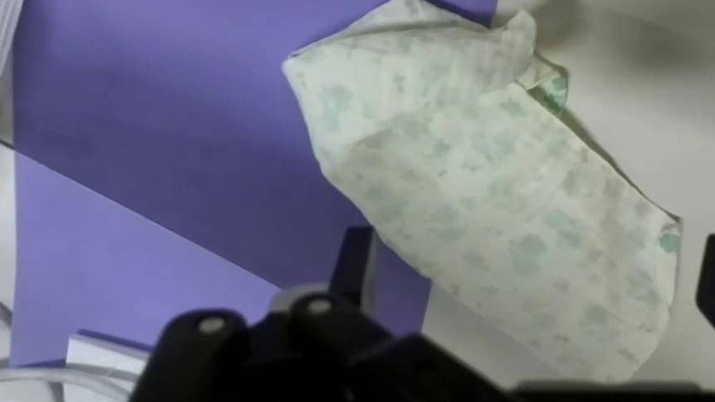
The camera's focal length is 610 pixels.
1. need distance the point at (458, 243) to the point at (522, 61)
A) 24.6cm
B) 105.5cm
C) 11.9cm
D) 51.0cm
C) 11.9cm
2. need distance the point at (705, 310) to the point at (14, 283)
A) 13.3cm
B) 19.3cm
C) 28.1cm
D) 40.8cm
D) 40.8cm
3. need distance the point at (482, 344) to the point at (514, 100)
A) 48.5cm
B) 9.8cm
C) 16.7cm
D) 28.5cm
C) 16.7cm
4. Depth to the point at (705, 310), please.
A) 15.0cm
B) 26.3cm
A) 15.0cm
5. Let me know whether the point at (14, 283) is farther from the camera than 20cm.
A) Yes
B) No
A) Yes
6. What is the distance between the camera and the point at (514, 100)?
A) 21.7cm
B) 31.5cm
B) 31.5cm
